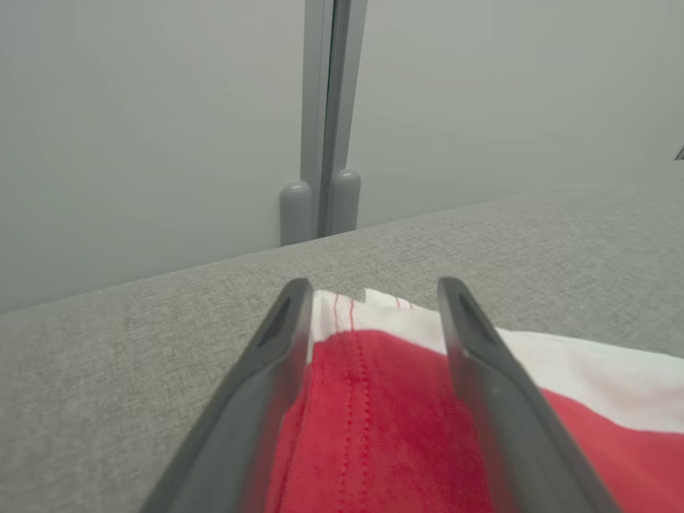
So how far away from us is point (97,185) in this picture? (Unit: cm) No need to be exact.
39 cm
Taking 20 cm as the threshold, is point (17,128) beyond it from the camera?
yes
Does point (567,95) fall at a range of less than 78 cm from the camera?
yes
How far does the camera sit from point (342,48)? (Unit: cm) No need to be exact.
42 cm
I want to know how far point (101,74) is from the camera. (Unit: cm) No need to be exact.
34 cm
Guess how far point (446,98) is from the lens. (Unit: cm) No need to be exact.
52 cm
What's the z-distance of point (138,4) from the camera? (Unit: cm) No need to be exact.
32 cm
